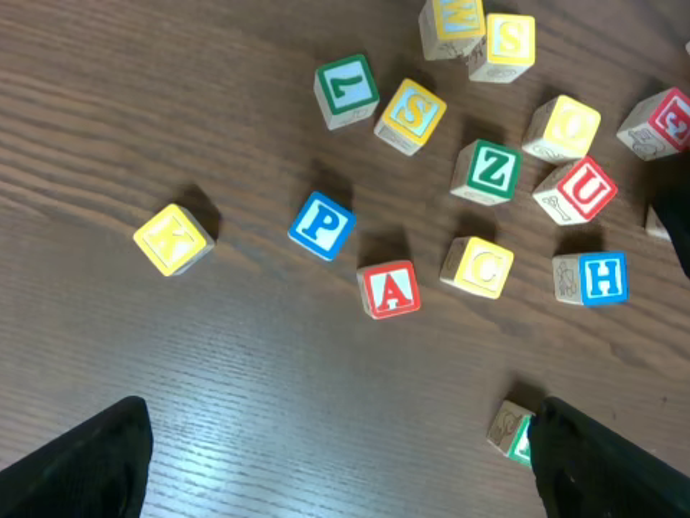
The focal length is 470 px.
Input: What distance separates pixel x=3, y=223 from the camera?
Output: roughly 10.9 in
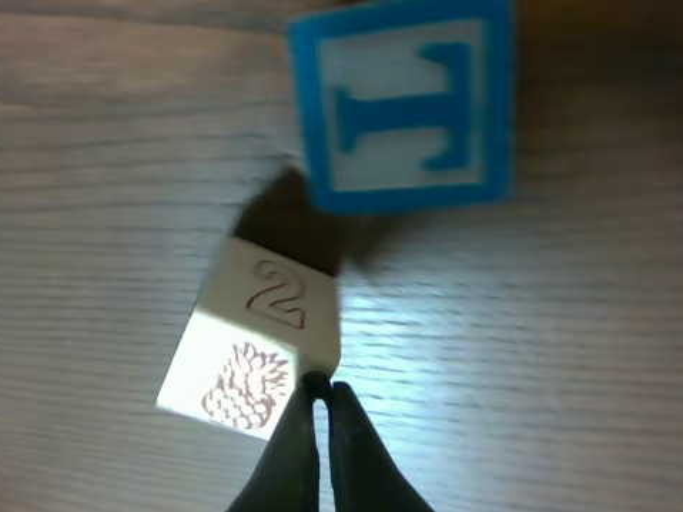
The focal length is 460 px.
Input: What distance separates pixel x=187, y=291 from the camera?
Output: roughly 4.9 in
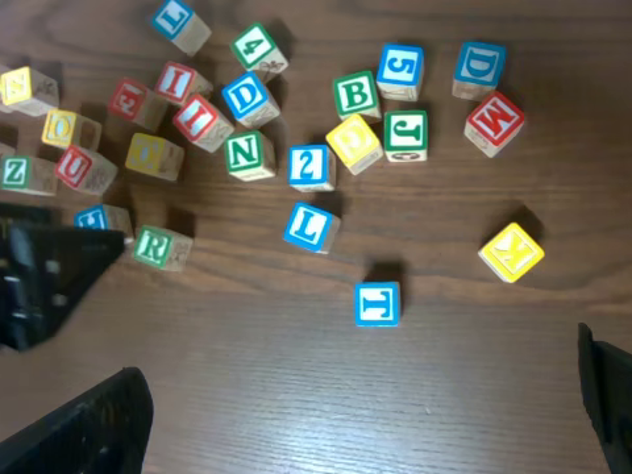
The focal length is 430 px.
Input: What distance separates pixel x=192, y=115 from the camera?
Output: roughly 13.8 in
